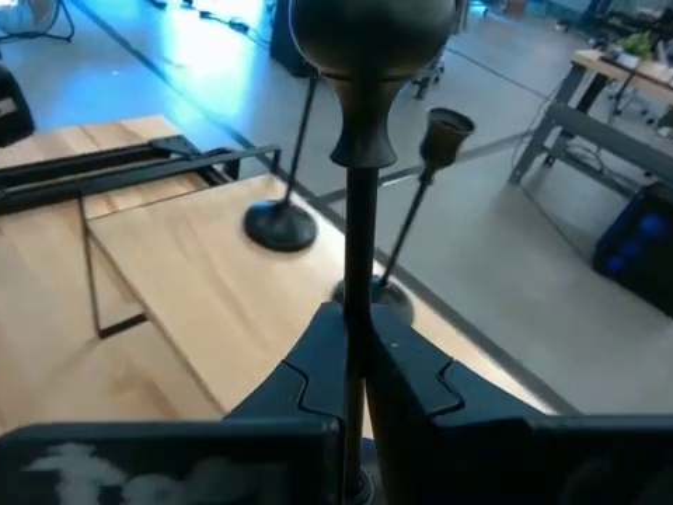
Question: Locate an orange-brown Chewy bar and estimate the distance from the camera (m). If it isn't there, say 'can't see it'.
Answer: can't see it

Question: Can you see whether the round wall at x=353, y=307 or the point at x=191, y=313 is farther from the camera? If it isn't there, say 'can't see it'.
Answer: can't see it

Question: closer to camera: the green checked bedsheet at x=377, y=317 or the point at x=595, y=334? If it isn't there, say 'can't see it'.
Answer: can't see it

